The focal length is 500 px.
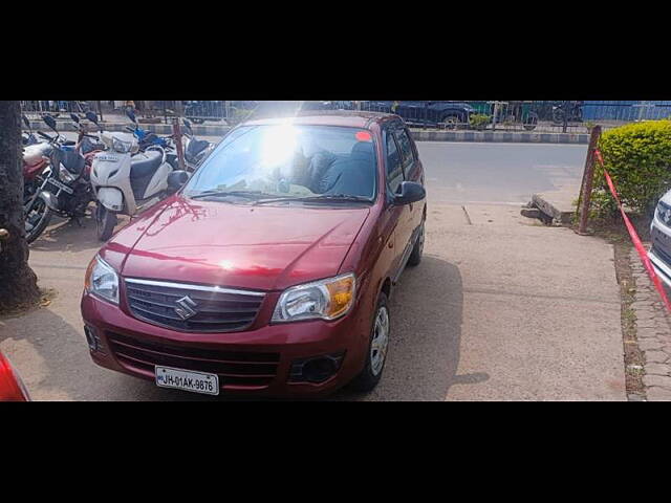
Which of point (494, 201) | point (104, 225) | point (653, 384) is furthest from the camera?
point (494, 201)

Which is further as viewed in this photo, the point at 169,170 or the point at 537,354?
the point at 169,170

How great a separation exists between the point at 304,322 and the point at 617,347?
8.36 ft

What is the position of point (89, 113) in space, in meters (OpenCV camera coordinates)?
(-3.96, -2.22, 8.06)

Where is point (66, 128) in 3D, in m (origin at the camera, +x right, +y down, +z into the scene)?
(-9.93, -4.55, 18.50)

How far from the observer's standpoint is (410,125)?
19.9 metres

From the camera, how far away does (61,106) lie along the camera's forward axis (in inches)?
724

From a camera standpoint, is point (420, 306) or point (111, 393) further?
point (420, 306)

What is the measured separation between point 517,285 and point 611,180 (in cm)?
262

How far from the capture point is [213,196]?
3.62m

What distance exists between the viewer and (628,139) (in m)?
6.23

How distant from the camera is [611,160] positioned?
6.34 m

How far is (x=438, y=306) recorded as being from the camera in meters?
4.38

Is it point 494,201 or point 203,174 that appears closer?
point 203,174

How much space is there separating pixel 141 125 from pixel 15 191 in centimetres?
1592

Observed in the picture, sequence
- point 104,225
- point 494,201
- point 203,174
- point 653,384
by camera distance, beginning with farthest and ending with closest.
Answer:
point 494,201 → point 104,225 → point 203,174 → point 653,384

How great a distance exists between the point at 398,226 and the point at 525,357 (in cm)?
130

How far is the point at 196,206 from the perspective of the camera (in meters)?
3.45

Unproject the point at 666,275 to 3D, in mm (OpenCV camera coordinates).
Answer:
(2652, 189, 4016)

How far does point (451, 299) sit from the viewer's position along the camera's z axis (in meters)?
4.54

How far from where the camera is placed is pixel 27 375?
129 inches

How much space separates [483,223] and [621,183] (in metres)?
1.79

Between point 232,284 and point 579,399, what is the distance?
2206 millimetres
